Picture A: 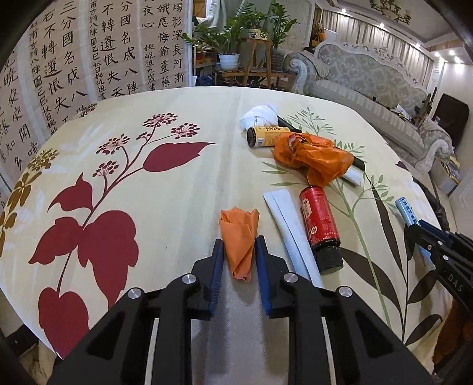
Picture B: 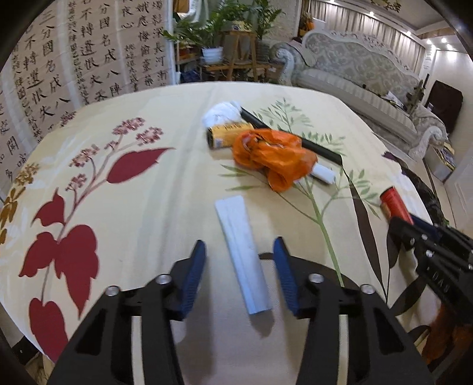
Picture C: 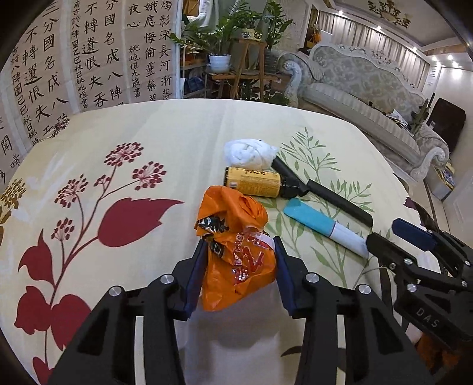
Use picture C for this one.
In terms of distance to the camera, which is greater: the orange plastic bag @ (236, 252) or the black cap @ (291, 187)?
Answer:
Out of the orange plastic bag @ (236, 252) and the black cap @ (291, 187), the one further from the camera is the black cap.
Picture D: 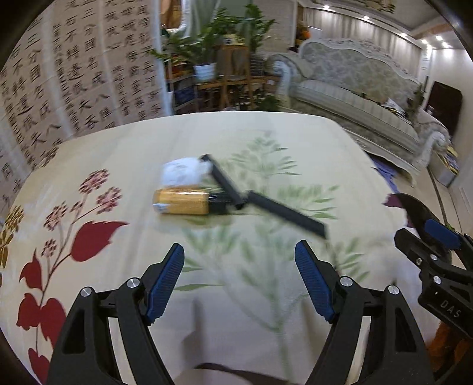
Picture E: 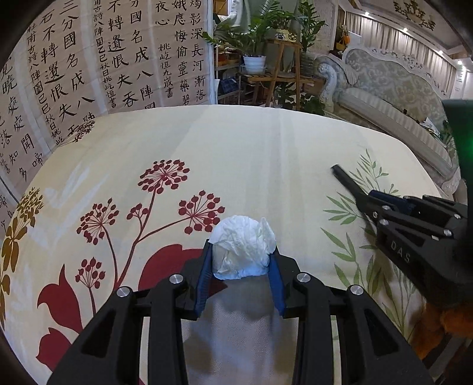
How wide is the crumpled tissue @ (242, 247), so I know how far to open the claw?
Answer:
From the image, the width of the crumpled tissue @ (242, 247) is estimated at 3.7 cm.
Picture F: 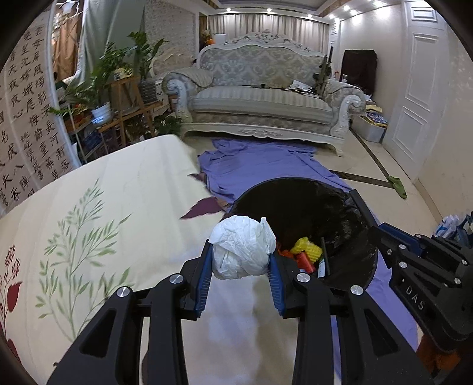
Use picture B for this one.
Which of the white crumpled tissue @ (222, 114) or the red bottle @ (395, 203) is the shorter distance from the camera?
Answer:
Looking at the white crumpled tissue @ (222, 114) and the red bottle @ (395, 203), the camera sits closer to the red bottle.
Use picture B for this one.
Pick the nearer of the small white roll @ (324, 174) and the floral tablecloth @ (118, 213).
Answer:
From the camera's viewpoint, the closer of the small white roll @ (324, 174) and the floral tablecloth @ (118, 213) is the floral tablecloth.
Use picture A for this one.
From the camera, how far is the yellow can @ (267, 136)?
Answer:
The yellow can @ (267, 136) appears at a camera distance of 19.7 cm.
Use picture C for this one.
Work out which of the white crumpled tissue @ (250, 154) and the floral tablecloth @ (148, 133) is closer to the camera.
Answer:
The nearer to the camera, of the white crumpled tissue @ (250, 154) and the floral tablecloth @ (148, 133), is the white crumpled tissue.
